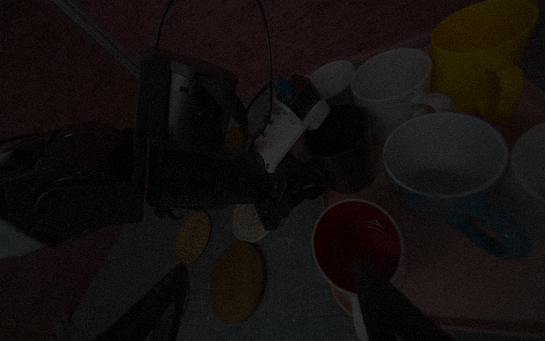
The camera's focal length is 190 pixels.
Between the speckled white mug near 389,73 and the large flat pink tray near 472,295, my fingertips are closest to the large flat pink tray.
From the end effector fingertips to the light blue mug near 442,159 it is 9.0 inches.
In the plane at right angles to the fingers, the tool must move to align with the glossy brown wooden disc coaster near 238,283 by 1.9 inches left and 8.2 inches down.
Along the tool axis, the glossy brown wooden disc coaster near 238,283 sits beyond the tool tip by 5.3 inches.
